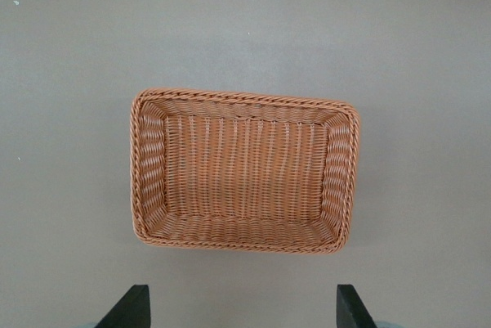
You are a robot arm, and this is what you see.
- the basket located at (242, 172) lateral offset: Left by 1.1 inches.
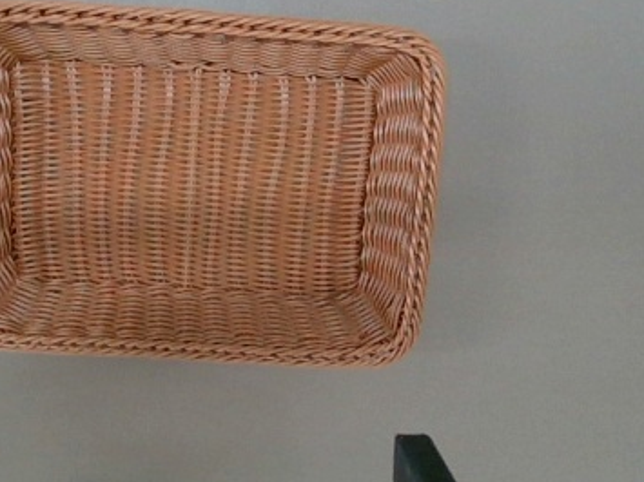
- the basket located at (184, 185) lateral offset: Left by 1.1 inches.
